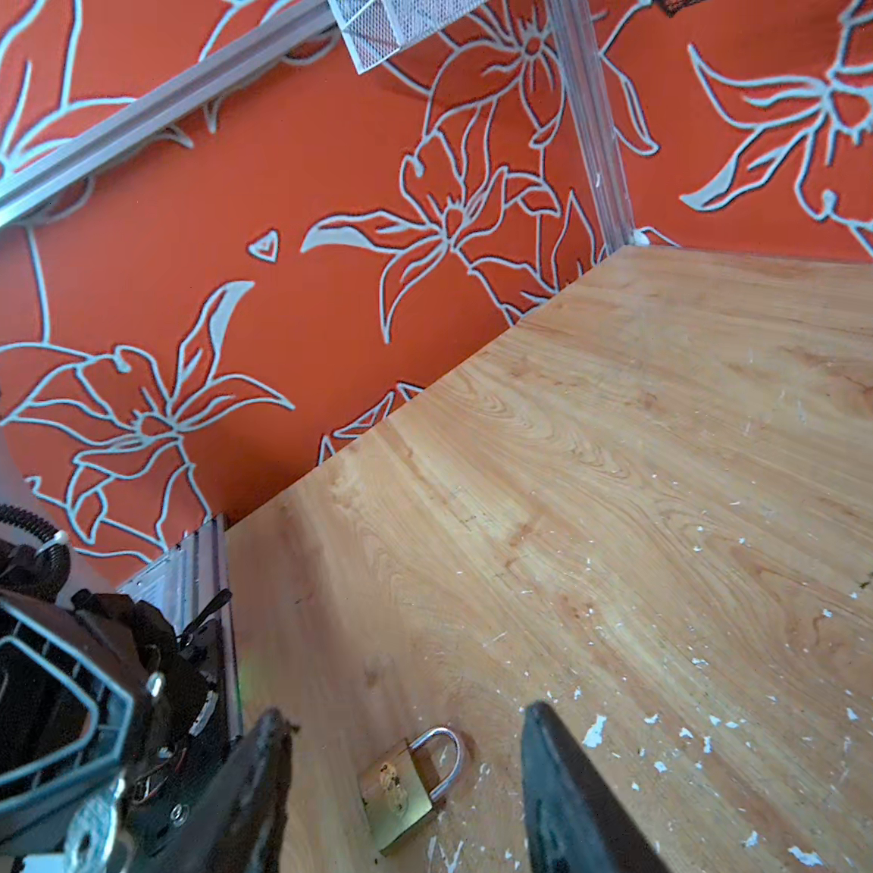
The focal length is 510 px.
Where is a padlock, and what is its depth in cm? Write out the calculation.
Position in the image: (390, 784)
Opposite edges: (384, 756), (433, 808)
Apparent span = √((433 − 384)² + (808 − 756)²) = 71 px
Physical span ≈ 4.3 cm
Distance = focal length × physical span ÷ apparent span = 510 × 4.3 ÷ 71 = 30.9 cm
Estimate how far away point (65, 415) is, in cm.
63.5
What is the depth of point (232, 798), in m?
0.070
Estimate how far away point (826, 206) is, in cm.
53.4
